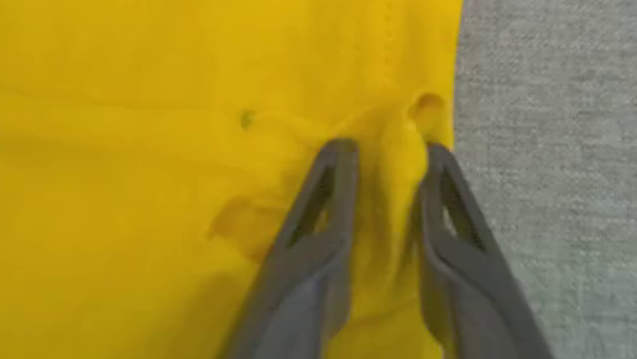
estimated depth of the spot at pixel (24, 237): 10.9 cm
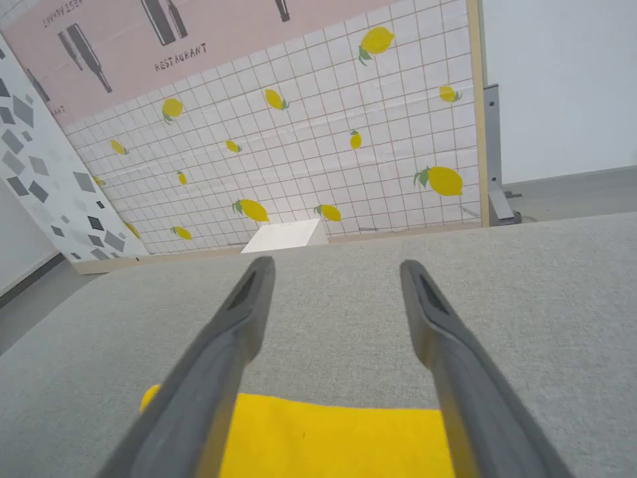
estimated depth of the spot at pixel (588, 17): 70.3 cm
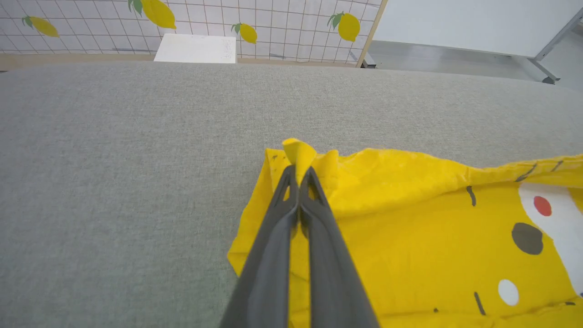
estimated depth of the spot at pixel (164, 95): 23.7 cm
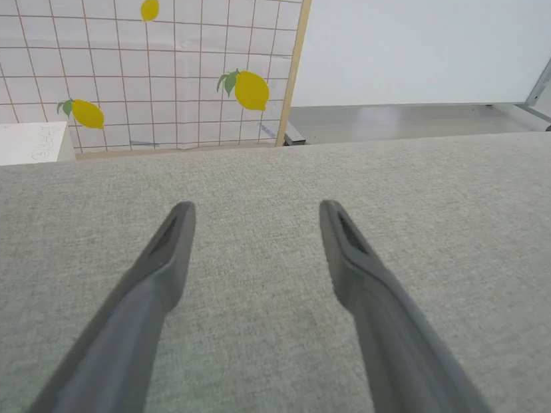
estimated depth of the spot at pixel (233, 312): 11.3 cm
